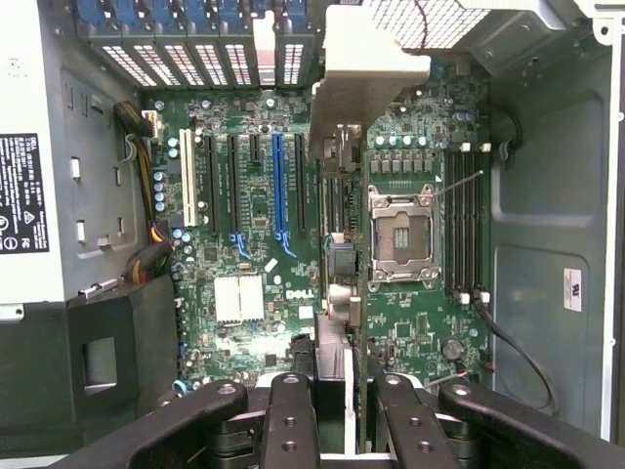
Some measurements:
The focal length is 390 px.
Determine the distance from pixel (x=175, y=22) to pixel (x=371, y=94). (Unit: centimeters) No need to be exact. Number only. Answer: 20
Determine the distance from pixel (x=137, y=279) to pixel (x=370, y=115). (Unit: centimeters) No need to be exact. Number only. Answer: 24
Determine the distance from pixel (x=273, y=350) to pixel (x=541, y=391). (Unit: centimeters) No need to be exact. Number only. Answer: 23
Distance from camera: which is greater, pixel (x=237, y=207) or pixel (x=370, y=115)? Answer: pixel (x=237, y=207)
depth from camera for pixel (x=175, y=22)
(Unit: centimeters) No need to be exact. Number only. Answer: 24
Need the camera-distance difference: pixel (x=273, y=350) minus pixel (x=137, y=279). (Unit: centimeters) No need to be exact. Number only. Answer: 8
Does pixel (x=541, y=391) fall at a range of less than 40 cm from the camera? Answer: Yes.
If I'm looking through this camera, how far away is pixel (x=371, y=94), in centimeters? No need to be exact. Number only. Answer: 10
